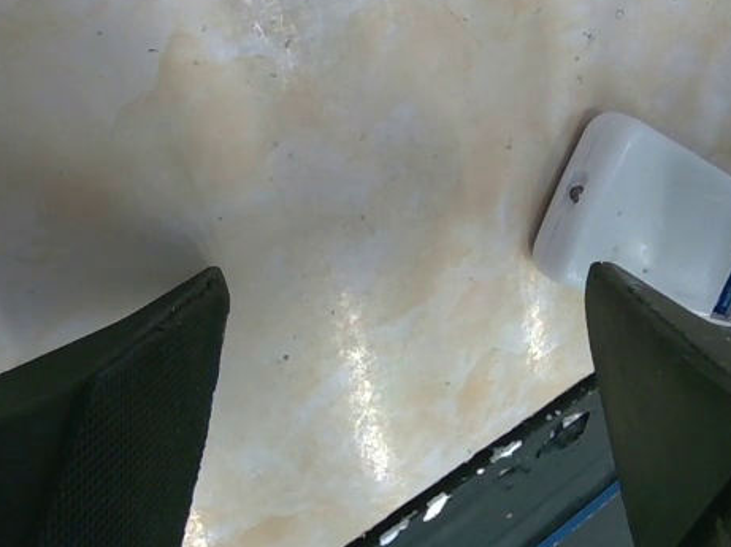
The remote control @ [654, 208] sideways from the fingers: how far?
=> 7.6 cm to the right
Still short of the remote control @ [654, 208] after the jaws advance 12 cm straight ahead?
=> no
